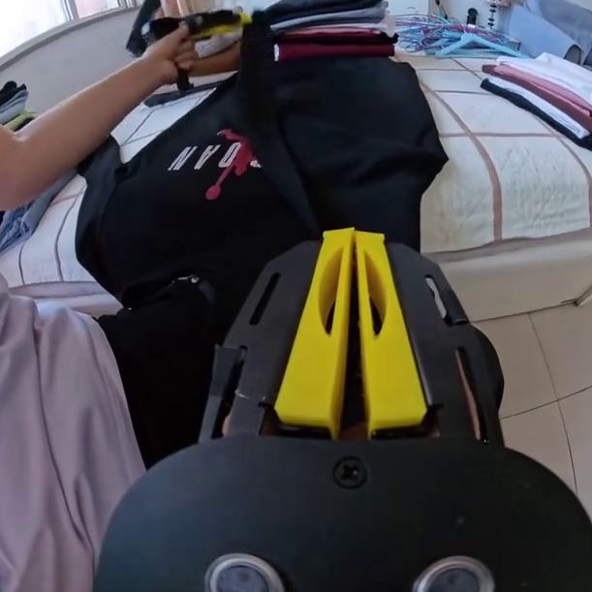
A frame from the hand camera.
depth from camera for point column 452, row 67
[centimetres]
I'd say 44.5 centimetres.
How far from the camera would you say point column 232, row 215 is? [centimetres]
I'd estimate 29.6 centimetres.
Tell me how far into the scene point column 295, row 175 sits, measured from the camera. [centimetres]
The camera is 28.3 centimetres from point column 295, row 175.
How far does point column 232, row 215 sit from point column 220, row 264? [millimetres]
Approximately 61 millimetres.
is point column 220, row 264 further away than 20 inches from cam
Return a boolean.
false
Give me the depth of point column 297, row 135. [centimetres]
It's about 32.0 centimetres away.
